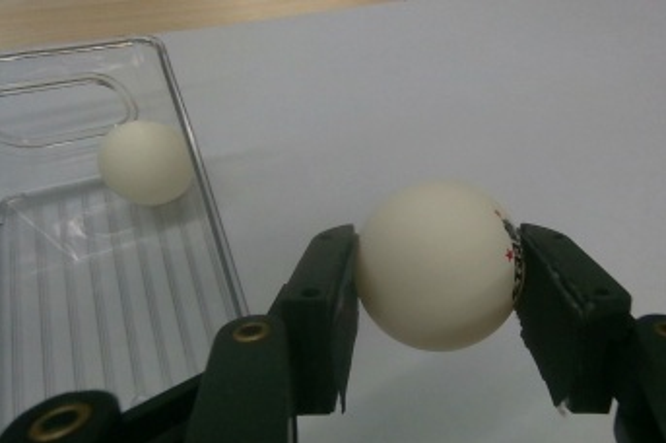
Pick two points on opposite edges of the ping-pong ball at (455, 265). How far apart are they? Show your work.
Physical span ~ 3.3 cm
Edge pixels: (356, 265), (523, 265)
Span in pixels = 523 - 356 = 167 px
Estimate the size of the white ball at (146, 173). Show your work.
Physical span ~ 3.9 cm
Edge pixels: (146, 121), (146, 204)
Span in pixels = 204 - 121 = 83 px
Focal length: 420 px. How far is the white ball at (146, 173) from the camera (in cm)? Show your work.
Depth = focal length * physical span / span in pixels = 420 * 3.9 / 83 = 19.7 cm
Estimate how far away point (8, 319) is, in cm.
17.8
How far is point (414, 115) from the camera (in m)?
0.278
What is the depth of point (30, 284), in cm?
18.6
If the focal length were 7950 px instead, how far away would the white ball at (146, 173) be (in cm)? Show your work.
Depth = focal length * physical span / span in pixels = 7950 * 3.9 / 83 = 373.6 cm
